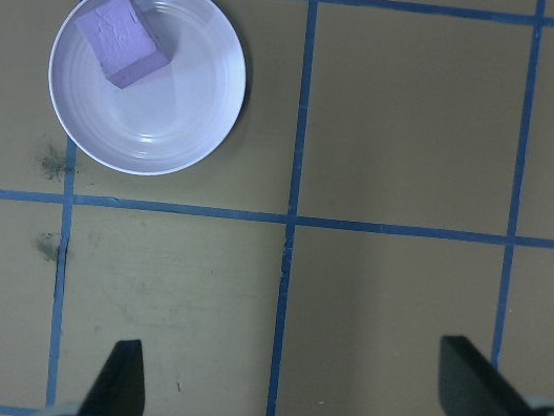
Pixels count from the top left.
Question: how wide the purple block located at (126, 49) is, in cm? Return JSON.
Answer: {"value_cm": 5.6}

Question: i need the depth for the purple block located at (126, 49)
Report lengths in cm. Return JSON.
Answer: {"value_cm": 45.2}

